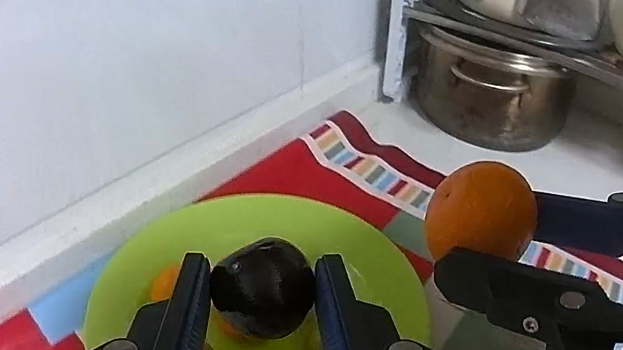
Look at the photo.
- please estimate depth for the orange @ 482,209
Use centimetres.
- 12.7 centimetres
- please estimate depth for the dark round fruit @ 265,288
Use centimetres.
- 11.0 centimetres
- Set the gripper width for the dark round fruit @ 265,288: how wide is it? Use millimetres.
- 26 millimetres
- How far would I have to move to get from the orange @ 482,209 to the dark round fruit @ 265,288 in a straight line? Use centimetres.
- 7.1 centimetres
